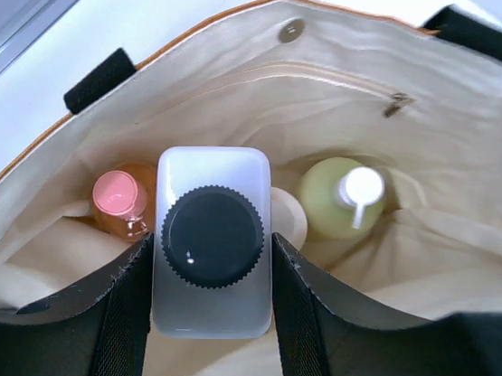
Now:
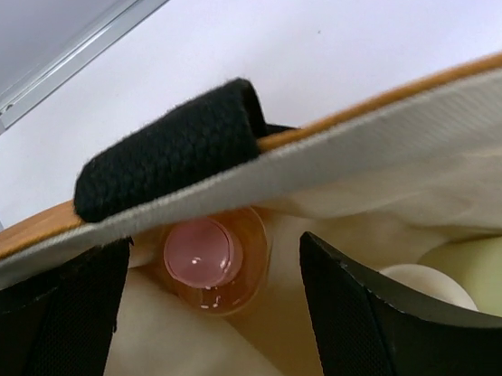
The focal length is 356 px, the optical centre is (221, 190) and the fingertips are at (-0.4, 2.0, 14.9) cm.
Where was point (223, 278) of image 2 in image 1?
[134, 209]
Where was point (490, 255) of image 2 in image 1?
[313, 175]
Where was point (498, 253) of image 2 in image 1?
[317, 173]
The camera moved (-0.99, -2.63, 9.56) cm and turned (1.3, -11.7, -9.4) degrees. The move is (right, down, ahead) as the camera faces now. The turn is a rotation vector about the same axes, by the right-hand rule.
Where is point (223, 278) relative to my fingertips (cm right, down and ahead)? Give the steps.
Same point in image 1: (134, 209)
Lens distortion: small
Without the rotation = (134, 209) rotated by (-1.3, 11.7, 9.4) degrees = (205, 208)
Disparity in y = 208 - 278 = -70 px
Pixels from centre = 208 - 190 = 18 px
Depth = (focal length × move down - pixels from centre × move ahead) / disparity = (356 × (-2.63) - 18 × 9.56) / (-70) = (-936.28 - 172.08) / (-70) = -1108.36 / (-70) = 15.8 cm
Right of the camera = (x - centre x) × depth / focal length = (223 - 221) × 15.8 / 356 = 0.1 cm
Down from the camera = (y - centre y) × depth / focal length = (278 - 190) × 15.8 / 356 = 3.9 cm
Offset = (right, down, depth) - fingertips = (0.1, 3.9, 15.8) - (-0.4, 2.0, 14.9) = (0.5, 1.9, 0.9) cm
Would the fingertips close on that exact spot? no
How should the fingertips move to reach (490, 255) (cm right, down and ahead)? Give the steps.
Same point in image 1: (313, 175)
Lens distortion: small
Without the rotation = (313, 175) rotated by (-1.3, 11.7, 9.4) degrees = (396, 205)
Disparity in x = 396 - 490 = -94 px
Pixels from centre = 396 - 221 = 175 px
Depth = (focal length × move right - pixels from centre × move ahead) / disparity = (356 × (-0.99) - 175 × 9.56) / (-94) = (-352.44 - 1673) / (-94) = -2025.44 / (-94) = 21.5 cm
Right of the camera ≈ 16.5 cm
Down from the camera ≈ 4.0 cm
Offset = (right, down, depth) - fingertips = (16.5, 4.0, 21.5) - (-0.4, 2.0, 14.9) = (16.9, 2.0, 6.6) cm
Would the fingertips close on that exact spot? no
